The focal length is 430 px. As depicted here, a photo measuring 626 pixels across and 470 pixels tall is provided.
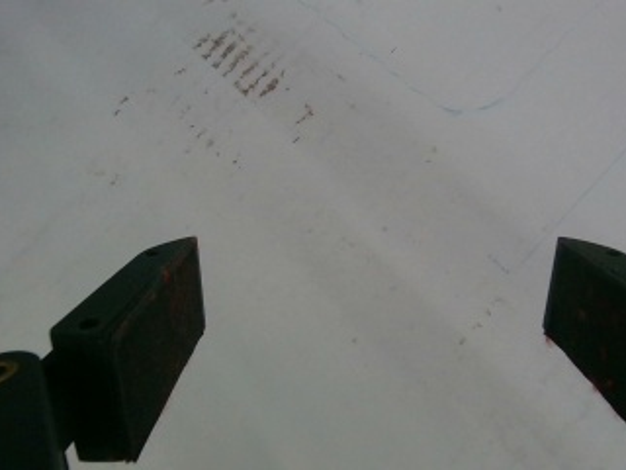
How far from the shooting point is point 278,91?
0.259m

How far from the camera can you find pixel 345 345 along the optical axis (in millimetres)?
213

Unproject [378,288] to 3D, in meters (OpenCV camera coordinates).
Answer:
(0.034, 0.028, 0.217)

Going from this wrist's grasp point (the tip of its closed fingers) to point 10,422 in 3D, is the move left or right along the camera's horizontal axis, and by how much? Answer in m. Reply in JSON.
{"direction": "left", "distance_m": 0.052}

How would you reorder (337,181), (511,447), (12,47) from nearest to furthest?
(511,447), (337,181), (12,47)

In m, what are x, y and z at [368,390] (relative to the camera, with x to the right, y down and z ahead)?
(0.027, 0.076, 0.205)

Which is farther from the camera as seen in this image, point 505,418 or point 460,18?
point 460,18

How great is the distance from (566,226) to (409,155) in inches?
3.48

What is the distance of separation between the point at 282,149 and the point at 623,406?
0.205 metres

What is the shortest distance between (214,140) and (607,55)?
0.758 feet

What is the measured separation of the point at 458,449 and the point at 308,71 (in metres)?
0.221

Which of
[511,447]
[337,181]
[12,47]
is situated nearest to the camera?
[511,447]

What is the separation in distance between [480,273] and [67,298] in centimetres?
22.6

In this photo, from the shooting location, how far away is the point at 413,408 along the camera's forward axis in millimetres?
200

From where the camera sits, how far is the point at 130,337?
70 mm

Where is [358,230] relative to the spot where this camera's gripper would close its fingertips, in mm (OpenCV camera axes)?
(11, -11, 116)

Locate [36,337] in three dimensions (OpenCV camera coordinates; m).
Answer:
(-0.153, 0.057, 0.241)

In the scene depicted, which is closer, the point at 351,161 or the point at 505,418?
the point at 505,418

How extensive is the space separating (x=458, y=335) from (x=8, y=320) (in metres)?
0.247

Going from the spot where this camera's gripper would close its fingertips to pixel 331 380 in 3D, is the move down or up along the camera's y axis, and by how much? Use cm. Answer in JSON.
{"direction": "down", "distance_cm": 6.3}

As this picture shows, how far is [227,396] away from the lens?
0.216m

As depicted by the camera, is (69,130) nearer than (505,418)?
No

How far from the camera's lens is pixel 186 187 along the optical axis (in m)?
0.251

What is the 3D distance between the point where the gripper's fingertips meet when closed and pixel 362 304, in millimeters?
109

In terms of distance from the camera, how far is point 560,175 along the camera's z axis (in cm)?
21.8

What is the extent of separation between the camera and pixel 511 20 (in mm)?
247

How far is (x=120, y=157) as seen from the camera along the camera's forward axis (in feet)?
0.864
